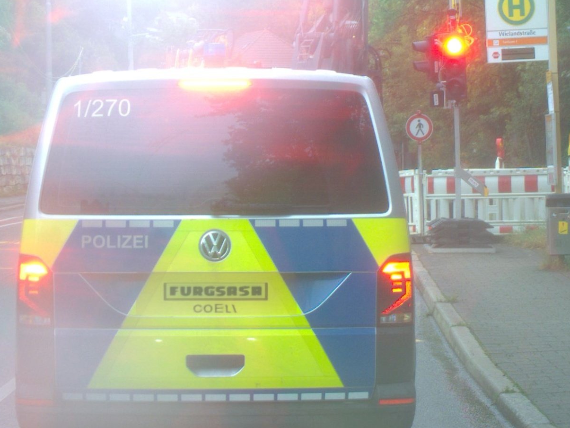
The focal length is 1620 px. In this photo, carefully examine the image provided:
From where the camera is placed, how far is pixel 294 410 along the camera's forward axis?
701 centimetres

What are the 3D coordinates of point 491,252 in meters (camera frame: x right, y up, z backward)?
(2.81, -0.52, -22.26)

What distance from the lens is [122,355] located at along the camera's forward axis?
22.9ft

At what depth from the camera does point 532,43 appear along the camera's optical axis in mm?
19200

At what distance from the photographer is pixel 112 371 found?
6986mm

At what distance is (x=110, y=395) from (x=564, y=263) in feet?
41.5

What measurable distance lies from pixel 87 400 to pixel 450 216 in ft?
58.8

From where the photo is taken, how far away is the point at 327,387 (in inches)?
277

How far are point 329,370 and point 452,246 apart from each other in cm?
1552

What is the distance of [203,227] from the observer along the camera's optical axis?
6.97 meters

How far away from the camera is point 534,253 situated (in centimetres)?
2225

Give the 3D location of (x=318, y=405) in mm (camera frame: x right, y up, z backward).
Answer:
(145, -820, -7035)

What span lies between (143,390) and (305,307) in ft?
2.57

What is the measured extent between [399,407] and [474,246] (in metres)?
15.4

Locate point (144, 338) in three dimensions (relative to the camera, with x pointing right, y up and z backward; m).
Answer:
(-0.61, -0.54, -7.03)

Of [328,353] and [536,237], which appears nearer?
[328,353]

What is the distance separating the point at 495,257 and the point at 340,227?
48.3 ft

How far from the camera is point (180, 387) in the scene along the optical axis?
697cm

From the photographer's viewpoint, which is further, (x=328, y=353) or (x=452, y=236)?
(x=452, y=236)

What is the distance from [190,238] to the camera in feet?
22.9
